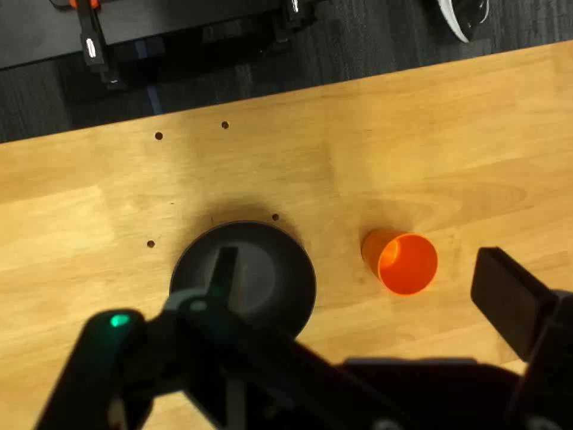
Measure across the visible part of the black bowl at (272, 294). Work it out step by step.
True size ≈ 16.7 cm
Edges: (188, 246), (315, 296)
Apparent size = sqrt((315 - 188)^2 + (296 - 246)^2) = 136 px
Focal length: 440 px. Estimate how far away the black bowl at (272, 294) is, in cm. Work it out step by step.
Distance = focal length * true size / apparent size = 440 * 16.7 / 136 = 54.0 cm
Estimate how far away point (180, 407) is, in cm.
59.5
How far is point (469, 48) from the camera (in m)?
1.415
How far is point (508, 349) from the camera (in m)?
0.672
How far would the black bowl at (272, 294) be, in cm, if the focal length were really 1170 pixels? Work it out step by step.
Distance = focal length * true size / apparent size = 1170 * 16.7 / 136 = 143.7 cm
